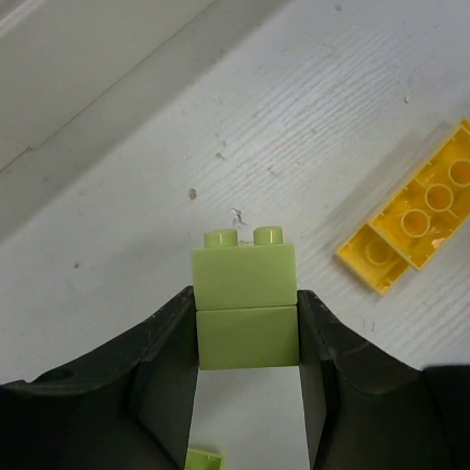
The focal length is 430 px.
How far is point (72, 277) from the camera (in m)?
0.21
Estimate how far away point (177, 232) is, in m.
0.22
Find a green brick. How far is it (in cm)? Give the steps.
Location: (238, 338)
Endpoints: (246, 309), (249, 368)
Span in pixels = √((249 − 246)² + (368 − 309)²) = 59 px
Actual span ≈ 1.9 cm
Distance = focal length × actual span ÷ span in pixels = 430 × 1.9 ÷ 59 = 13.8 cm
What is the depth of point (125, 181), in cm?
21.8
